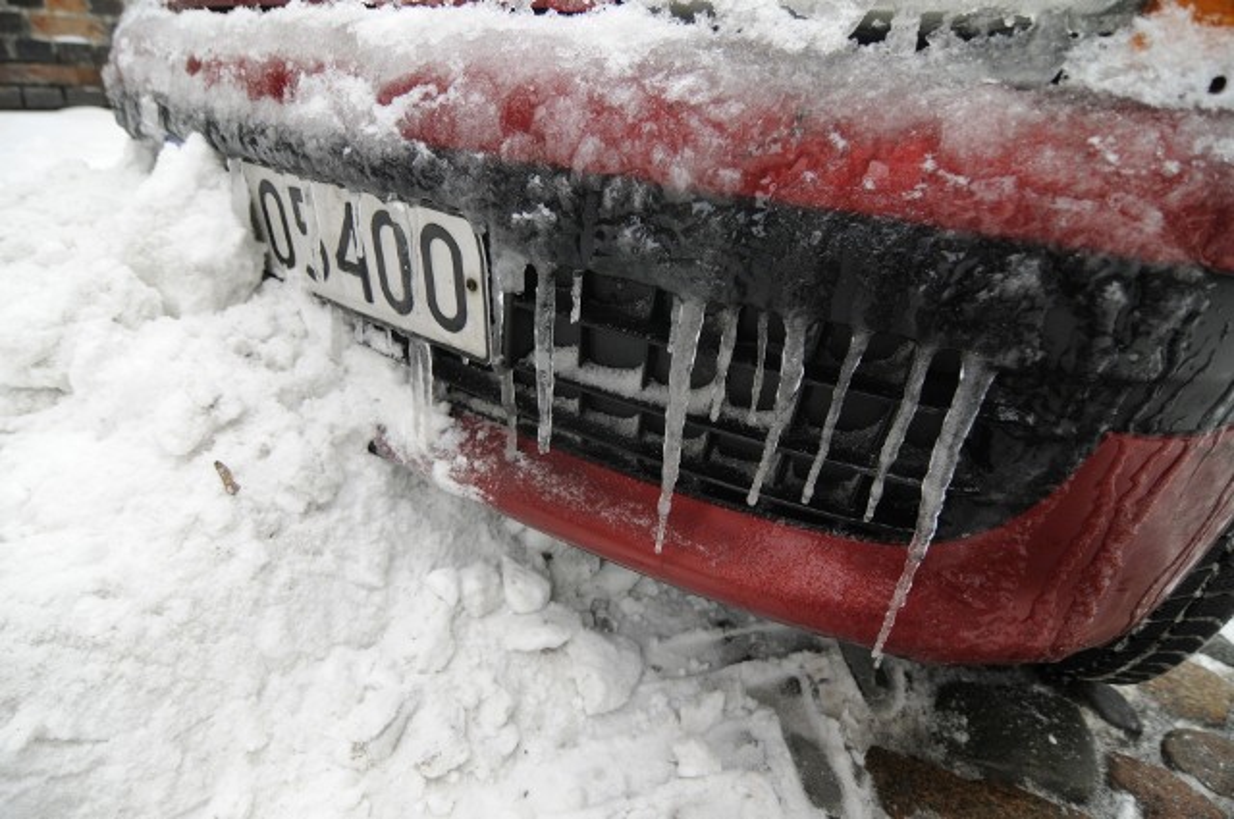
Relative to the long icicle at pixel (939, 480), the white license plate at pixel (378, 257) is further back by 17.4 centimeters.
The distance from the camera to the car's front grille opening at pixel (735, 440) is 71.2 centimeters.
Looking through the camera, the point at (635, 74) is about 58.5 centimeters away.
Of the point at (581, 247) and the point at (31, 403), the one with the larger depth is the point at (31, 403).
